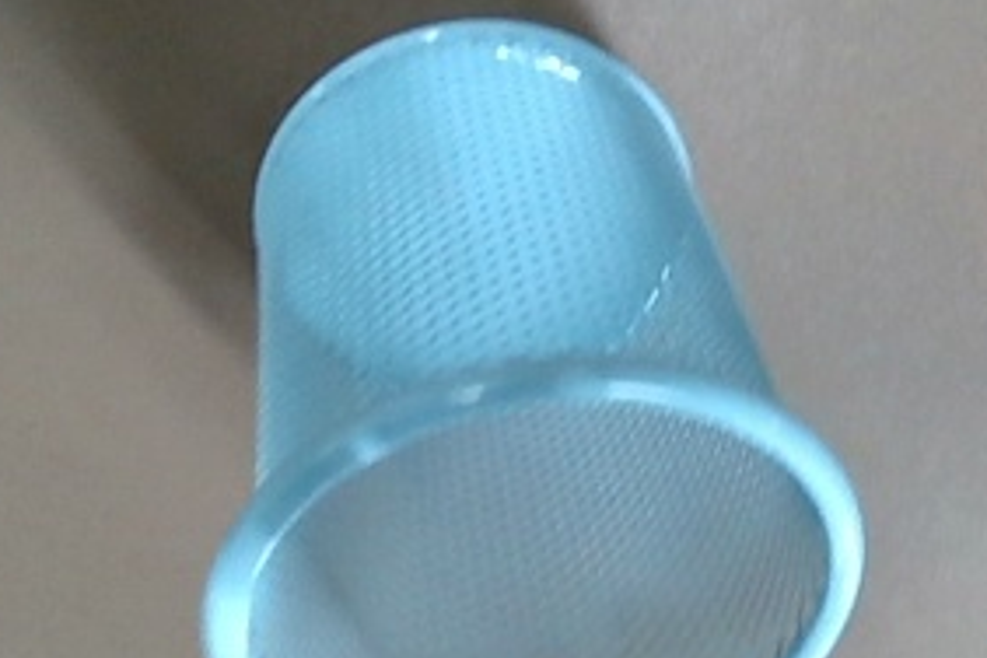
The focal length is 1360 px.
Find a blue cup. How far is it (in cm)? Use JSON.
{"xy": [540, 470], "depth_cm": 24.2}
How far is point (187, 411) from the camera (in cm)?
26.2
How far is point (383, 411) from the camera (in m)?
0.152
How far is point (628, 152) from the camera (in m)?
0.208
